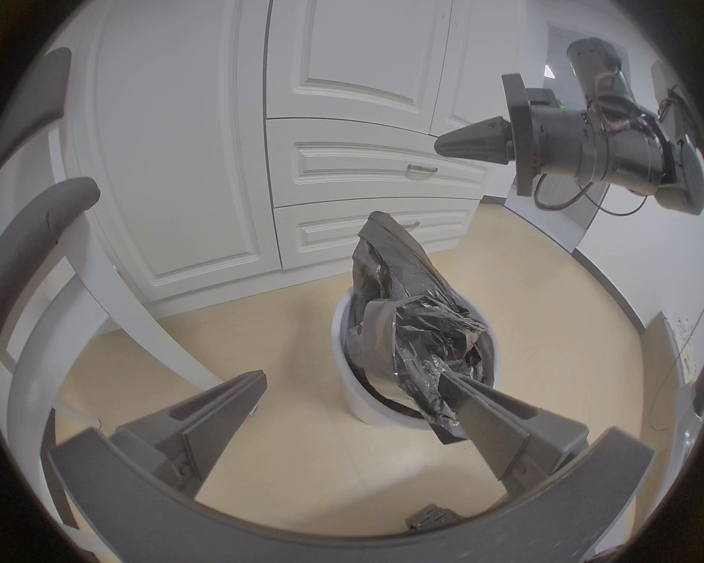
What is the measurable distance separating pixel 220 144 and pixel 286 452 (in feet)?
1.893

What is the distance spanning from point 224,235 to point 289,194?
172mm

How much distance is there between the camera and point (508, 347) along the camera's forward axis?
47.3 cm

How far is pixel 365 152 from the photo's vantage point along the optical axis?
0.377 meters

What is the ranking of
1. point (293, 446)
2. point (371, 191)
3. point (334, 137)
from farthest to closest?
point (371, 191)
point (334, 137)
point (293, 446)

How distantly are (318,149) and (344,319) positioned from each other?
13.27 inches

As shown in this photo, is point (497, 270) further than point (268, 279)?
Yes

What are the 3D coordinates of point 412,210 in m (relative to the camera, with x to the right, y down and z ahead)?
(0.192, -0.226, 0.562)

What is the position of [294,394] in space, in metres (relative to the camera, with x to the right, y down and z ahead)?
(-0.121, 0.239, 0.360)

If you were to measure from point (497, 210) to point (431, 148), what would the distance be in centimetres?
172.8

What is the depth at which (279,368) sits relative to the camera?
0.396 metres

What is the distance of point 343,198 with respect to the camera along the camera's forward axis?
43.9 cm

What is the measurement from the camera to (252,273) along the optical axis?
473 mm

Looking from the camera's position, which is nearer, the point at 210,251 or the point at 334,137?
the point at 334,137

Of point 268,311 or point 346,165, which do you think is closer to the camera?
point 346,165

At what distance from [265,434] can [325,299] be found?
1.235 ft

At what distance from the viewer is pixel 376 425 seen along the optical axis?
1.062ft

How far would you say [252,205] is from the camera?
35.8 cm

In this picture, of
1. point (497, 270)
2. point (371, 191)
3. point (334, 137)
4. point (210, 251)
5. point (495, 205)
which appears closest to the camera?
point (334, 137)

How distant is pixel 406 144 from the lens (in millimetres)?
396

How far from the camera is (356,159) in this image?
1.254 feet

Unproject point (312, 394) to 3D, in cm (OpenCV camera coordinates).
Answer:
(-8.2, 23.9, 36.4)
